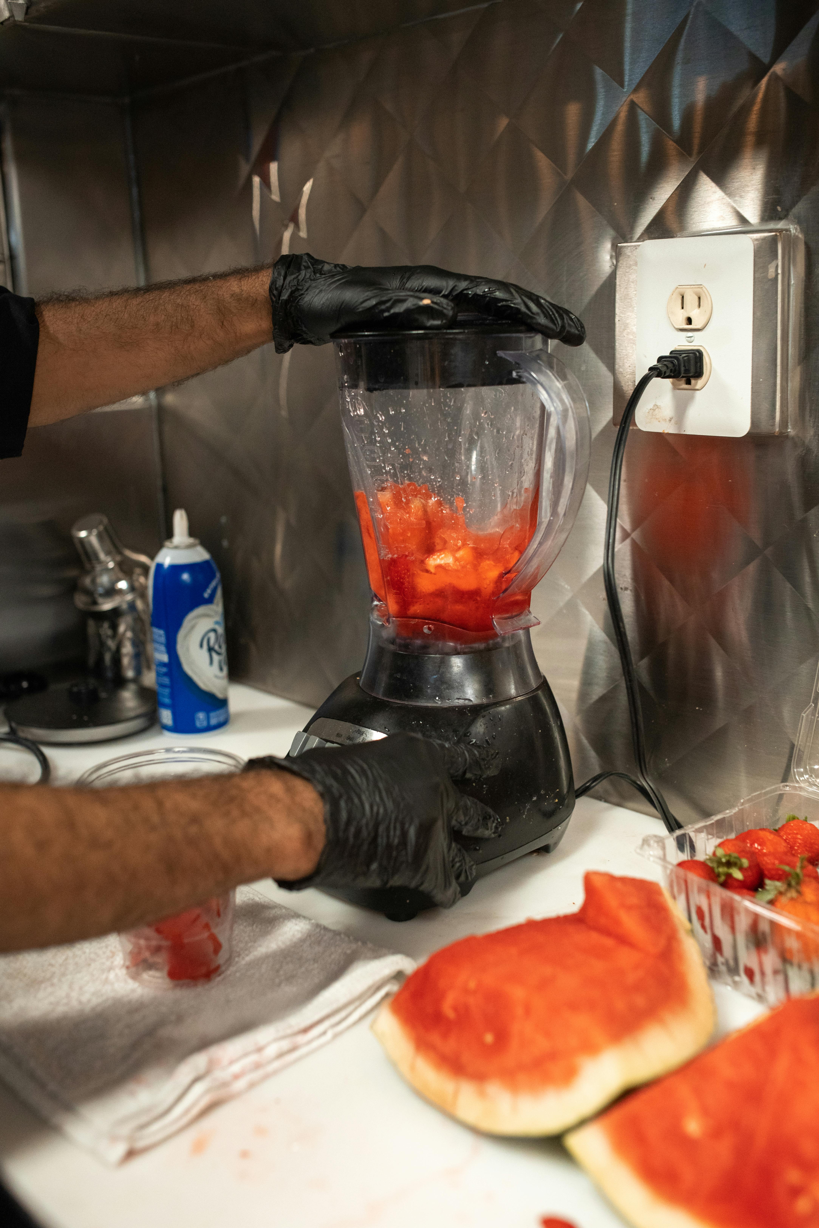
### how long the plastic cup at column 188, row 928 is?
About 13.2 cm.

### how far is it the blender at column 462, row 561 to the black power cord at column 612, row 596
I get 12.9 cm.

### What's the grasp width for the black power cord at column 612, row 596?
roughly 0.8 cm

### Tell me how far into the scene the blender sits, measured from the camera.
About 95.1 cm from the camera.

